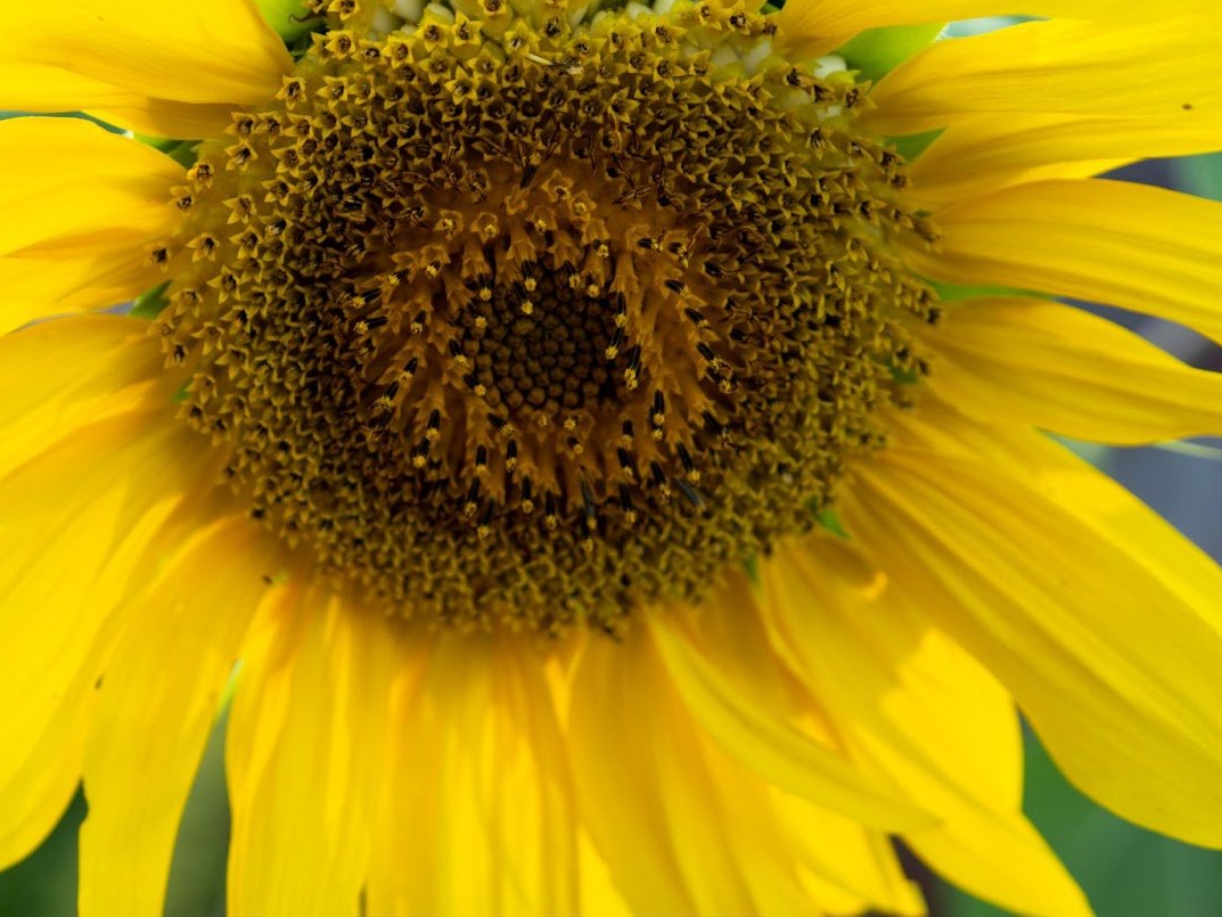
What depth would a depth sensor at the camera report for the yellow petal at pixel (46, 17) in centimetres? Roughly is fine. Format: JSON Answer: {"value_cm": 29}
